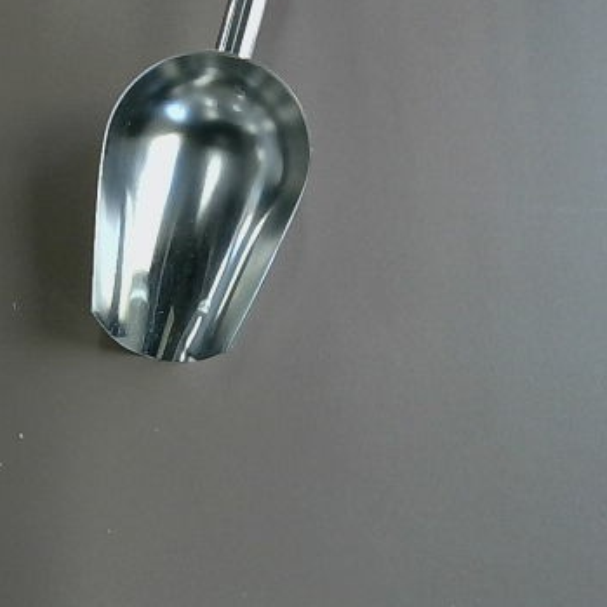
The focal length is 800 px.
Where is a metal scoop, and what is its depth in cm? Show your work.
Position in the image: (204, 150)
Edges: (120, 98), (305, 129)
Size in the image = √((305 − 120)² + (129 − 98)²) = 188 px
True size ≈ 8.7 cm
Depth = focal length × true size ÷ size in the image = 800 × 8.7 ÷ 188 = 37.0 cm
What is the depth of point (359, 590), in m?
0.373
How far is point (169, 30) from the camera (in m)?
0.425
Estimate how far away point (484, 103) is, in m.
0.419
